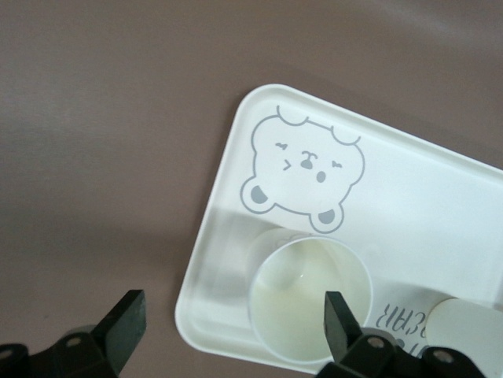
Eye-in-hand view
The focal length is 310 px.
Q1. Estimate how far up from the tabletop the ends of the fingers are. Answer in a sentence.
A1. The tips are 9.0 cm up.

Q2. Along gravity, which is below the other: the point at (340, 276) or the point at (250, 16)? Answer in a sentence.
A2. It's the point at (250, 16).

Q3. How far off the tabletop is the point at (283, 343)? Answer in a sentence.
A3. It's 7.0 cm up.

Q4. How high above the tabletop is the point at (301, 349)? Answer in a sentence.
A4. It's 7.6 cm up.

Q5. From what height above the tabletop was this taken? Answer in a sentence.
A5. The camera is at 25.0 cm.

